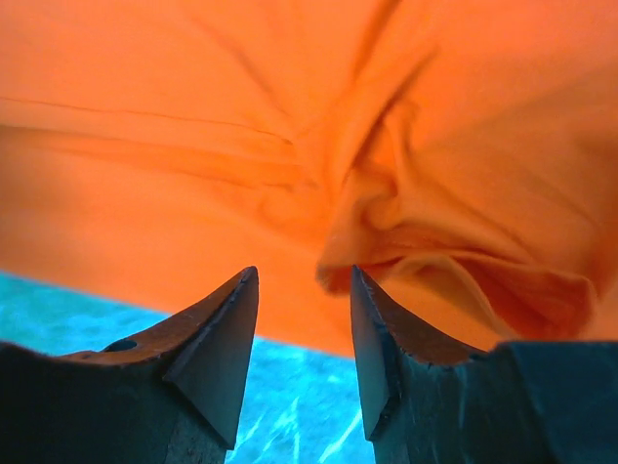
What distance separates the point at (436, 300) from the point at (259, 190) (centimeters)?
11.1
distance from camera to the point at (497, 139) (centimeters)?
16.6
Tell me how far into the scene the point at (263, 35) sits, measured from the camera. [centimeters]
19.9
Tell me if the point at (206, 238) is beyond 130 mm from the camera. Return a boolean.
true
